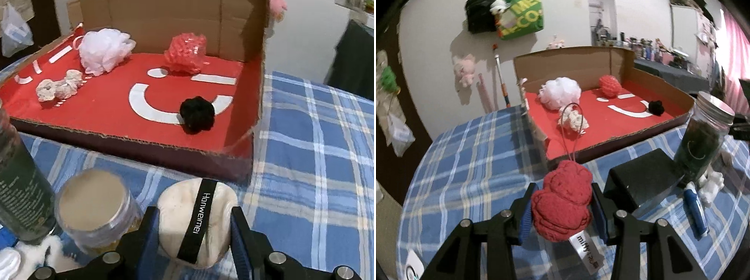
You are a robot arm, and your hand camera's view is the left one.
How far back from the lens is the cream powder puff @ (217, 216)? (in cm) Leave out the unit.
11.4
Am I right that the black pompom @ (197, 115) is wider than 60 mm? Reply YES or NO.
NO
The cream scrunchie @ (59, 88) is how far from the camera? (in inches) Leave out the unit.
11.2
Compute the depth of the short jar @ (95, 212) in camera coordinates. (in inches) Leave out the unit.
3.8
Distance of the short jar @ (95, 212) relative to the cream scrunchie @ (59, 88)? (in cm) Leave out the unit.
26.7
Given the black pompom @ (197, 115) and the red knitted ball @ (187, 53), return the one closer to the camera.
black pompom
